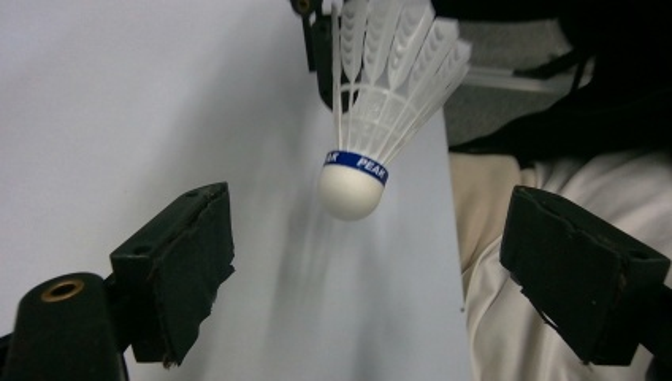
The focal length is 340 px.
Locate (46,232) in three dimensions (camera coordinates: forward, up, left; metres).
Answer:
(0.211, -0.026, 0.179)

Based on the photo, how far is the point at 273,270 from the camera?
0.199 metres

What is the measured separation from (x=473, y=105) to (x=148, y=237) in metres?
1.258

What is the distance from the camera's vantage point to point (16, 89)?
287 mm

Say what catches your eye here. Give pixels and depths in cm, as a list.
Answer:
- cork (351, 191): 12.3 cm

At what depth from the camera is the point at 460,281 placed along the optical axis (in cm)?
19.7

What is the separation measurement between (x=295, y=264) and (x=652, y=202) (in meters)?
0.223

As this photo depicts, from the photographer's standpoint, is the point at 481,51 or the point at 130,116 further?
the point at 481,51

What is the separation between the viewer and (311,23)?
14.7 centimetres

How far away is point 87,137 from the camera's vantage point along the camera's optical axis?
0.256 meters

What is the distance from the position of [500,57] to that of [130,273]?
1.541m

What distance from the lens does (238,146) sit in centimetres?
25.2

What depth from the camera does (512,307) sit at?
226mm

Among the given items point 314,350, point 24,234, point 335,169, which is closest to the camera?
point 335,169

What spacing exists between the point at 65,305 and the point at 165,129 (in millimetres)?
228

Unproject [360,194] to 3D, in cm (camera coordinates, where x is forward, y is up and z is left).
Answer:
(12.3, -0.2, -0.9)

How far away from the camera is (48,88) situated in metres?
0.288

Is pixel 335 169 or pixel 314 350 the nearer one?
pixel 335 169
